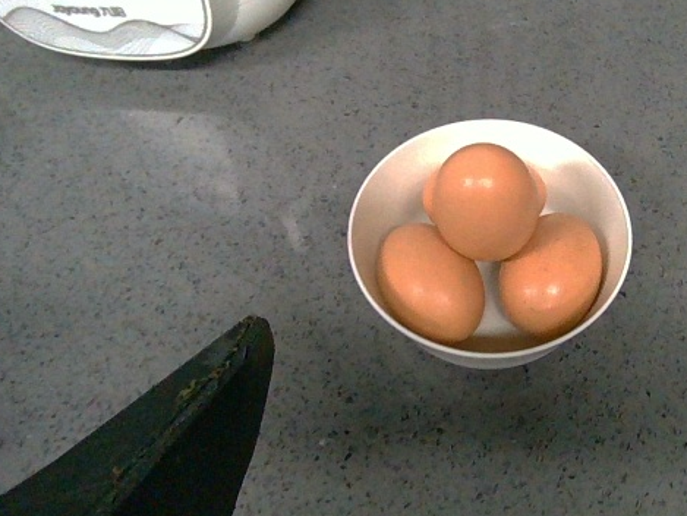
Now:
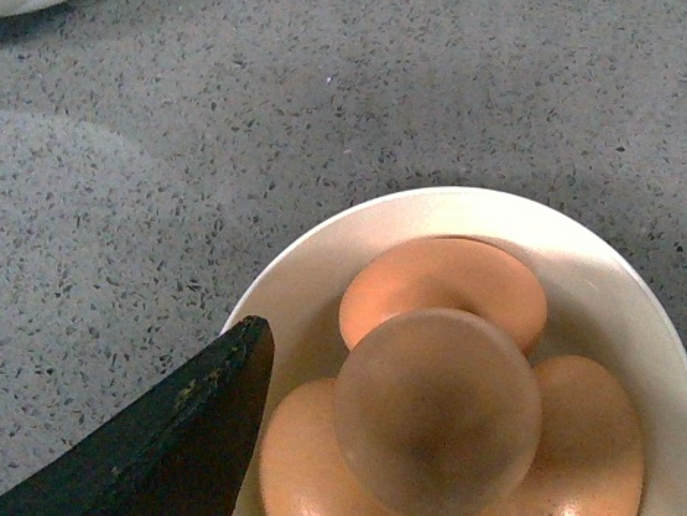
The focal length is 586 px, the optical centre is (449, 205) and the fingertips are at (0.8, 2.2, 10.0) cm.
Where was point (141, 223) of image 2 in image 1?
[289, 166]
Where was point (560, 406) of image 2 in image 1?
[552, 227]
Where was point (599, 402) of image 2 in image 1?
[575, 228]
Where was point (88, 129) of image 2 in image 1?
[252, 114]
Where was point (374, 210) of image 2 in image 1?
[441, 133]
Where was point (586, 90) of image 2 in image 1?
[574, 93]
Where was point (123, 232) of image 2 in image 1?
[278, 171]
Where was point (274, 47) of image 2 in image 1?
[371, 69]
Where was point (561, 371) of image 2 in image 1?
[554, 218]
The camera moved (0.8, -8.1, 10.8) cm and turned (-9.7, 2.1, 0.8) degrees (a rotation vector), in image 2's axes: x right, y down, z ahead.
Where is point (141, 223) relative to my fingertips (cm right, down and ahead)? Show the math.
Match in image 1: (289, 166)
Lens distortion: small
Without the rotation = (289, 166) rotated by (9.7, -2.1, -0.8) degrees = (260, 66)
Parallax in y = 66 − 223 = -157 px
Pixels from centre = 66 − 205 = -139 px
Depth = (focal length × move down − pixels from centre × move ahead) ÷ parallax = (586 × (-8.1) − (-139) × 10.8) ÷ (-157) = (-4746.6 − (-1501.2)) ÷ (-157) = -3245.4 ÷ (-157) = 20.7 cm
Right of the camera = (x − centre x) × depth ÷ focal length = (141 − 449) × 20.7 ÷ 586 = -10.9 cm
Down from the camera = (y − centre y) × depth ÷ focal length = (223 − 205) × 20.7 ÷ 586 = 0.6 cm
From the fingertips = (right, down, depth) − fingertips = (-10.9, 0.6, 20.7) − (0.8, 2.2, 10.0) = (-11.7, -1.6, 10.7) cm
Between the fingers? no
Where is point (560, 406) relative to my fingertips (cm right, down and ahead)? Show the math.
Match in image 1: (552, 227)
Lens distortion: small
Without the rotation = (552, 227) rotated by (9.7, -2.1, -0.8) degrees = (530, 126)
Parallax in y = 126 − 406 = -280 px
Pixels from centre = 126 − 205 = -79 px
Depth = (focal length × move down − pixels from centre × move ahead) ÷ parallax = (586 × (-8.1) − (-79) × 10.8) ÷ (-280) = (-4746.6 − (-853.2)) ÷ (-280) = -3893.4 ÷ (-280) = 13.9 cm
Right of the camera = (x − centre x) × depth ÷ focal length = (560 − 449) × 13.9 ÷ 586 = 2.6 cm
Down from the camera = (y − centre y) × depth ÷ focal length = (406 − 205) × 13.9 ÷ 586 = 4.8 cm
From the fingertips = (right, down, depth) − fingertips = (2.6, 4.8, 13.9) − (0.8, 2.2, 10.0) = (1.8, 2.6, 3.9) cm
Between the fingers? no
